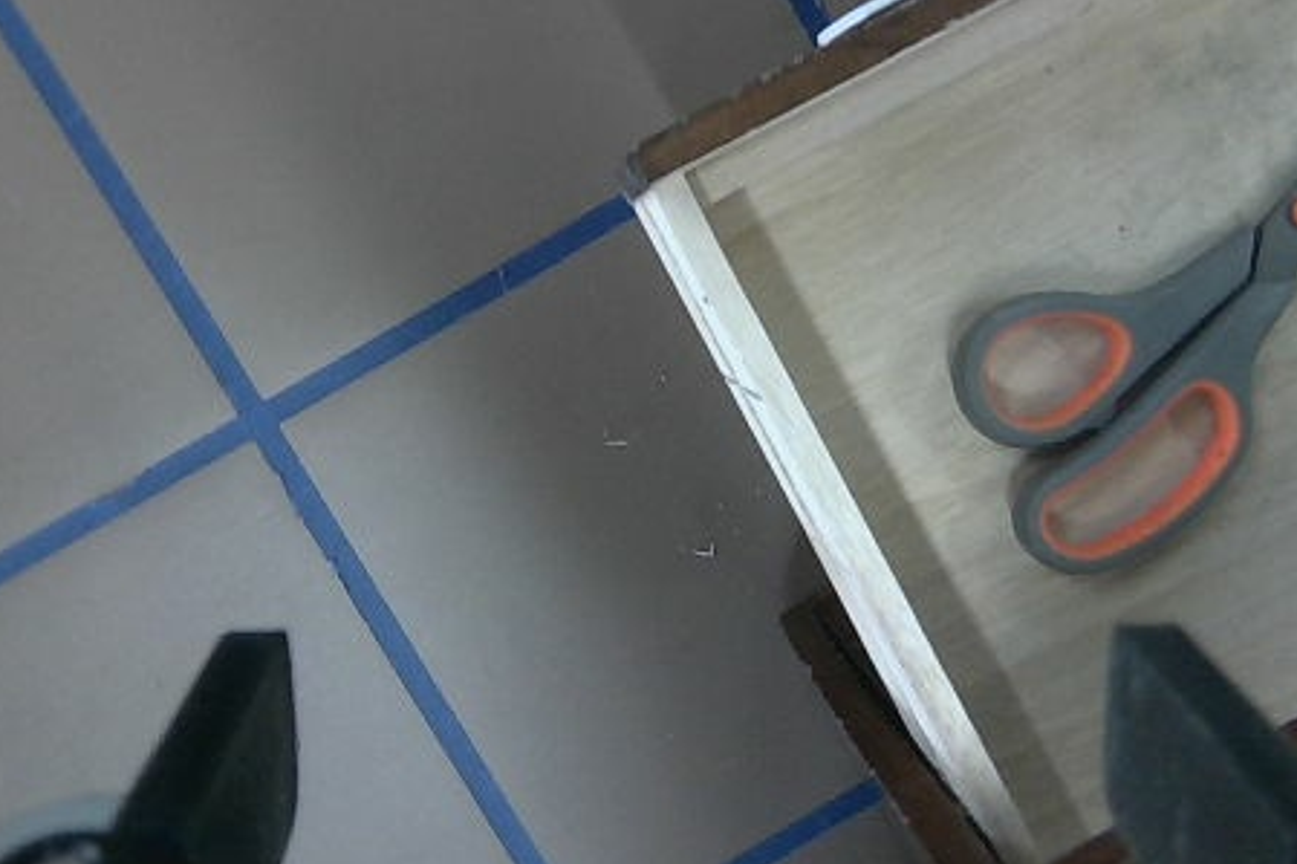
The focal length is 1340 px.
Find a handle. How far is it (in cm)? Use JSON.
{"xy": [1110, 504], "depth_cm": 36.0}
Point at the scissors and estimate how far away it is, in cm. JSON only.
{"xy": [1047, 365], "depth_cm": 35.4}
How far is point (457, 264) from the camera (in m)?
0.469
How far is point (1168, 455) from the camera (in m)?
0.360
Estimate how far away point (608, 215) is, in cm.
47.3
